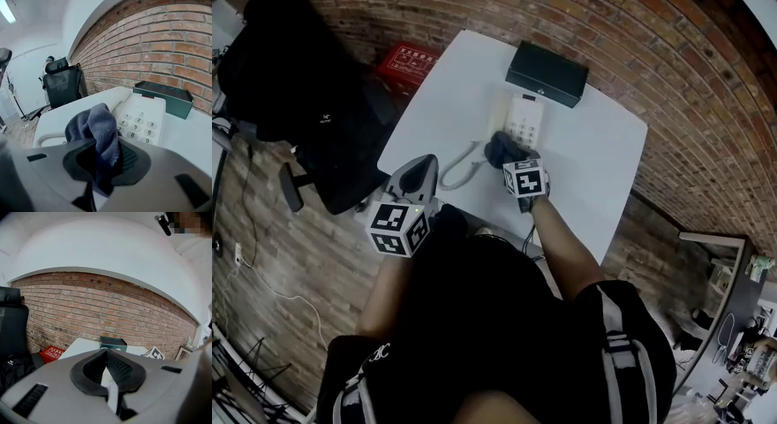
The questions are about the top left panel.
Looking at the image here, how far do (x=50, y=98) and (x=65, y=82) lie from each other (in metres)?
0.340

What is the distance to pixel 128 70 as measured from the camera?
1.428 feet

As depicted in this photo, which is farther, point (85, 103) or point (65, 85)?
point (65, 85)

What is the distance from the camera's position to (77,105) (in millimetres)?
345

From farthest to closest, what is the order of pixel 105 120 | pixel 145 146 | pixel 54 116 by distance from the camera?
pixel 54 116 → pixel 105 120 → pixel 145 146

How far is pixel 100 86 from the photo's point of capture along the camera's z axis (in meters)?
0.856

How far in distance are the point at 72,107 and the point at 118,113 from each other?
0.262m

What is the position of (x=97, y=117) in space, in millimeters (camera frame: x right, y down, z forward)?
(-11, 15, 90)

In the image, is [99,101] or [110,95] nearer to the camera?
[99,101]

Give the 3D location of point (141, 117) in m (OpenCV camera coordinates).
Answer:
(0.080, 0.026, 0.140)

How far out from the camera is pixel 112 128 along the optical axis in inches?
3.31

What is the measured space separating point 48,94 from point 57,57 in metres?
2.113

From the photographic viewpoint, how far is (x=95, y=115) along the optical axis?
0.092 m

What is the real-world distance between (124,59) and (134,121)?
0.478 meters

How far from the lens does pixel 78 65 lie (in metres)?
1.247

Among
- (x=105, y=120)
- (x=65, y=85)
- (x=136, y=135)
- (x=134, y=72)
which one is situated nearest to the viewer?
(x=105, y=120)

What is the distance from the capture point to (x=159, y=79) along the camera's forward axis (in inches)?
11.44

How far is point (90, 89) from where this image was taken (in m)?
1.199

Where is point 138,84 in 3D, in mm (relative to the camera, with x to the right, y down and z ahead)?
(154, -103, 291)

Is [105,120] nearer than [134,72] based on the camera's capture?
Yes

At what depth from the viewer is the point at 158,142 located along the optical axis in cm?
9.2

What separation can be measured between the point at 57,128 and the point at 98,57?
77.4 centimetres

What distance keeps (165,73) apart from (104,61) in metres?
0.558
